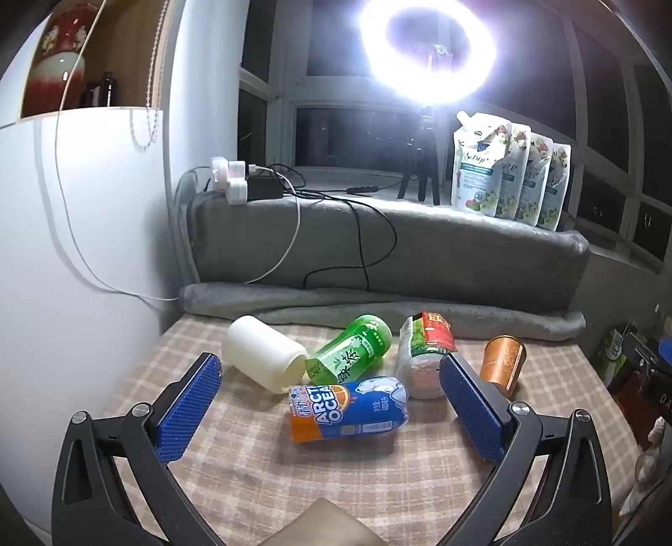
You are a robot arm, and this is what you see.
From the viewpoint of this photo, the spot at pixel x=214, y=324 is 41.3 cm away.
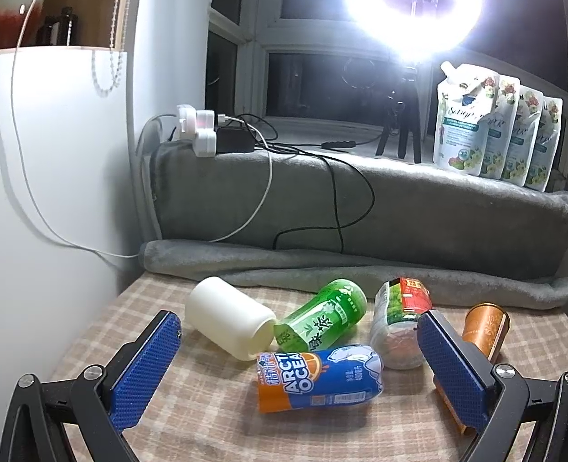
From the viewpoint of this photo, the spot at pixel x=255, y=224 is 45.2 cm away.
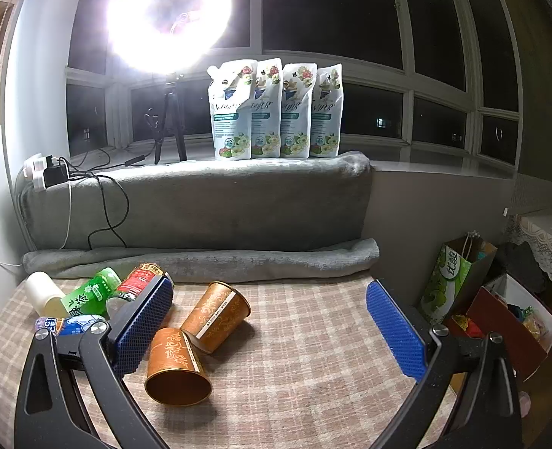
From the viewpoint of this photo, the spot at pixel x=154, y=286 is 9.5 cm away.
